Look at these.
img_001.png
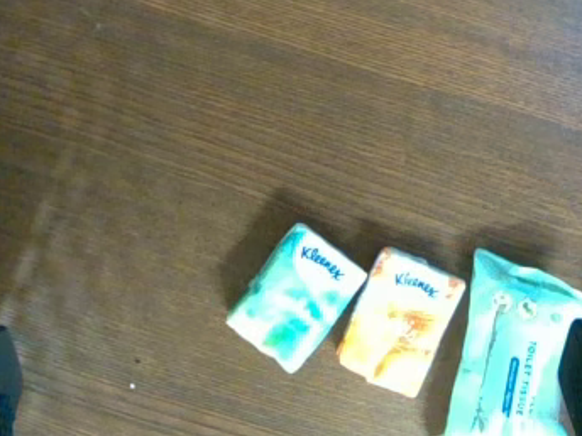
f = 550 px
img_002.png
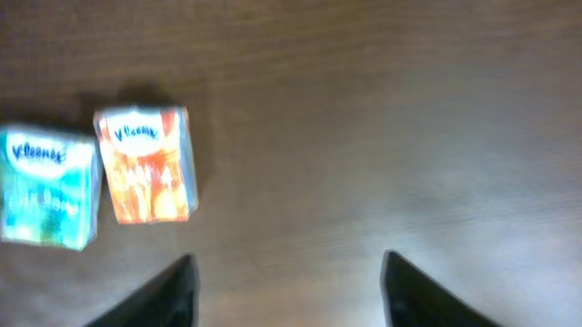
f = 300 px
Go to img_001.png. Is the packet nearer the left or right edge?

Right.

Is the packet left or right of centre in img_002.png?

Left.

